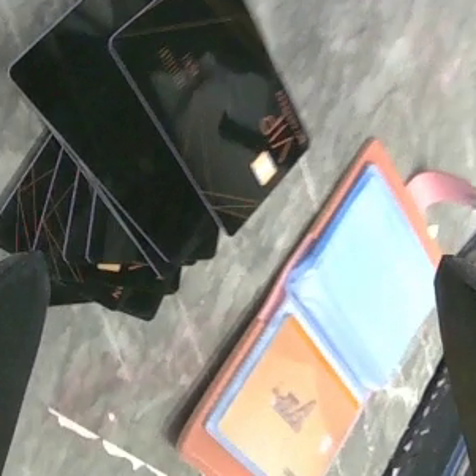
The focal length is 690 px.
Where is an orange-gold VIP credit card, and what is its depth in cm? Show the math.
Position in the image: (285, 421)
Endpoints: (248, 467), (332, 364)
Size in the image = √((332 − 248)² + (467 − 364)²) = 133 px
Physical size ≈ 5.7 cm
Distance = focal length × physical size ÷ size in the image = 690 × 5.7 ÷ 133 = 29.6 cm
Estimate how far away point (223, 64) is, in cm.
23.3
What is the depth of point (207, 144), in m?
0.233
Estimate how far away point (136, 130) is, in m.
0.212
